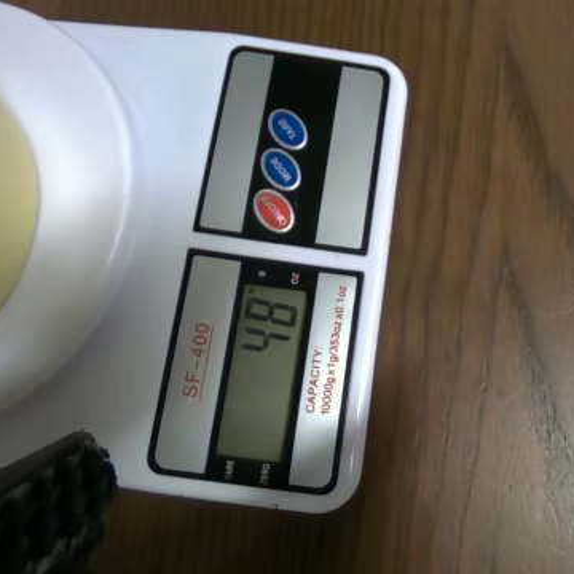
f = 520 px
Question: Is the arm lined up on the white scale located at [187, 319], give or take 4.1 centimeters?
Answer: no

Question: Is the arm lined up on the display located at [268, 327], give or take 1.3 centimeters?
Answer: no

Question: Question for the scene: gripper goes 4.7 centimeters ahead in its facing direction — is the white scale located at [187, 319] still beyond it?
Answer: yes

Question: How much approach distance remains between the fingertips and the display located at [268, 327] in centimeters? Digits only.
Answer: 6.8

